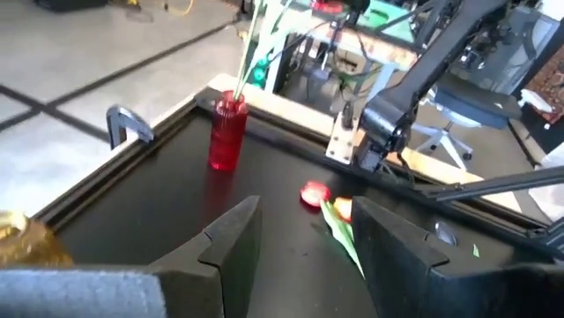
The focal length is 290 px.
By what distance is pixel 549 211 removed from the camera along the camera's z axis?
6.820 ft

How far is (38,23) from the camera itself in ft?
8.004

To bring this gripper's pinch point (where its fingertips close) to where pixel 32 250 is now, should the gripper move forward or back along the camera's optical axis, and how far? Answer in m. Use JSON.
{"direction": "forward", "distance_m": 0.128}

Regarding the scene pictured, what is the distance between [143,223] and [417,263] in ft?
1.269

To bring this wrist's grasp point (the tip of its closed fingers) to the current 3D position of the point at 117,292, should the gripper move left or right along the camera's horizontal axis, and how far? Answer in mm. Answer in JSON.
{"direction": "left", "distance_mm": 30}

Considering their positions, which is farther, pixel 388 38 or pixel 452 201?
pixel 388 38

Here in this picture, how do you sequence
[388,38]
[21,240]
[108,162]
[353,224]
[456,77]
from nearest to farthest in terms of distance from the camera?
[353,224], [21,240], [108,162], [388,38], [456,77]

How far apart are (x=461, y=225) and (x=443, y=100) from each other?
66.72 inches

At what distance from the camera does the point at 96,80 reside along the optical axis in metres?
2.053

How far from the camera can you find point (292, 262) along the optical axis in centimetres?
38.9

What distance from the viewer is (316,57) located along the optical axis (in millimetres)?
2533

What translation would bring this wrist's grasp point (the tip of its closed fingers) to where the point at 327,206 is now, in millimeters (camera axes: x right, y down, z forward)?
(60, 52, 349)

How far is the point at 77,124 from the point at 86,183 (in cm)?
163.8

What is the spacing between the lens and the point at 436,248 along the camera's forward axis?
66 mm

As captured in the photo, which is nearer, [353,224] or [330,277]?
[353,224]

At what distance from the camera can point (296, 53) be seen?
7.404ft

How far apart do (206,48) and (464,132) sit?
8.964ft

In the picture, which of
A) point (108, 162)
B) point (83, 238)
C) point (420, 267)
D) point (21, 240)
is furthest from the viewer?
point (108, 162)

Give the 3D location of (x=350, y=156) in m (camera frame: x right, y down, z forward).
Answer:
(0.132, -0.010, 0.567)

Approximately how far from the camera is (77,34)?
246.2 centimetres

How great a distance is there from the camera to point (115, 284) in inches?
1.34

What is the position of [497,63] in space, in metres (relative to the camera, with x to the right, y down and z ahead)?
(1.509, -0.695, 1.994)

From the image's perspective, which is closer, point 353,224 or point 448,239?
point 353,224

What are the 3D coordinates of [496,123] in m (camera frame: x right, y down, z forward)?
(1.401, -0.253, 1.861)

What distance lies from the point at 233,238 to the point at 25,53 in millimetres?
2886

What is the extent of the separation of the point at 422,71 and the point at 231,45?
2970 mm

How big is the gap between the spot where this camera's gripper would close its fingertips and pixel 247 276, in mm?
38
